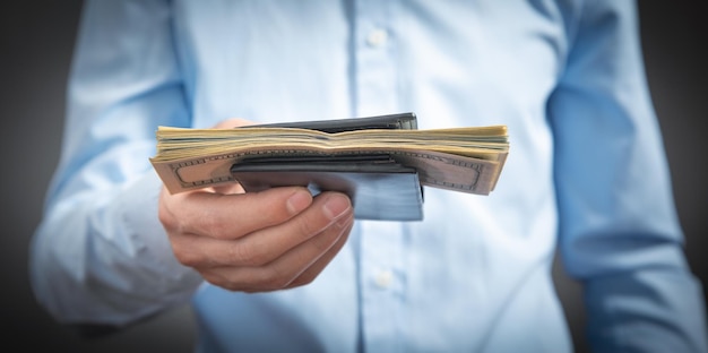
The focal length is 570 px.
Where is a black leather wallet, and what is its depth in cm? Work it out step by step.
Pixel: (344, 172)
Opposite edges: (233, 165), (419, 181)
Size in pixels = √((419 - 233)² + (181 - 165)²) = 187 px
True size ≈ 8.8 cm
Depth = focal length · true size / size in pixels = 570 · 8.8 / 187 = 26.8 cm
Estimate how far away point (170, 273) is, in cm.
38.1
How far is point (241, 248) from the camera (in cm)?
29.9
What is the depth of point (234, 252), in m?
0.30
